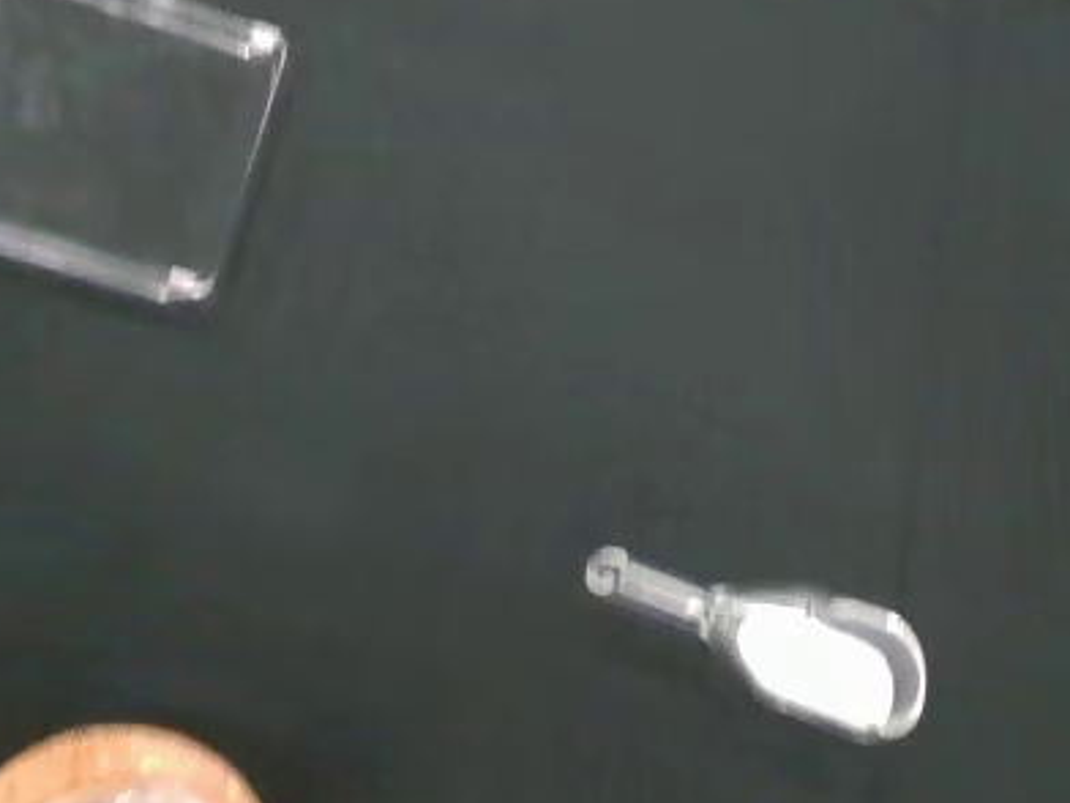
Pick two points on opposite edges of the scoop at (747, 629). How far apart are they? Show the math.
Actual size ≈ 11.0 cm
Endpoints: (584, 569), (927, 695)
Size in pixels = √((927 − 584)² + (695 − 569)²) = 365 px
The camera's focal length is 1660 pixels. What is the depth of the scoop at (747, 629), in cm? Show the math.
Depth = focal length × actual size / size in pixels = 1660 × 11.0 / 365 = 50.0 cm
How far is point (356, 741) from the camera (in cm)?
45.0
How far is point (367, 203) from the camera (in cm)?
51.4
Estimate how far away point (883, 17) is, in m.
0.613
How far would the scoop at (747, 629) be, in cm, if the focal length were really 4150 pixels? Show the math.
Depth = focal length × actual size / size in pixels = 4150 × 11.0 / 365 = 125.1 cm
